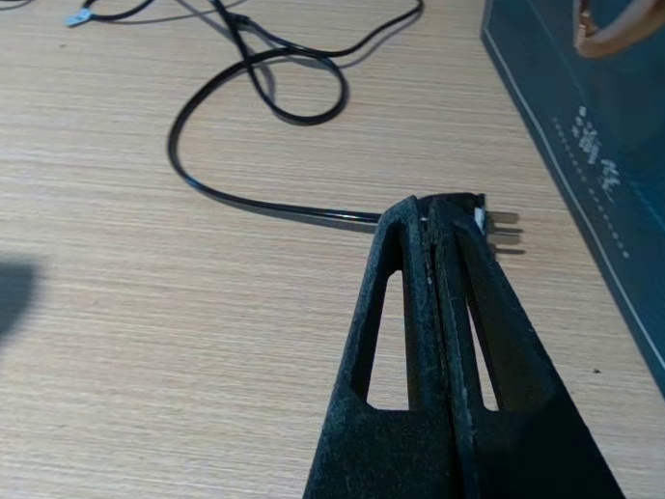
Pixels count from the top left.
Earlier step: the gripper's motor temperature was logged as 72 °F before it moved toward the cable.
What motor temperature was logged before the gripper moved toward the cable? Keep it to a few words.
72 °F
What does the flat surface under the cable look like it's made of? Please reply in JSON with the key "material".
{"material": "wood or wood-effect laminate"}
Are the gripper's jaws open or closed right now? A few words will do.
Closed, or nearly so
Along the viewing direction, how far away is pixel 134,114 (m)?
0.348 meters
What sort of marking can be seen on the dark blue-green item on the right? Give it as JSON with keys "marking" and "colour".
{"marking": "lettering and a thin line", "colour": "pale or whitish"}
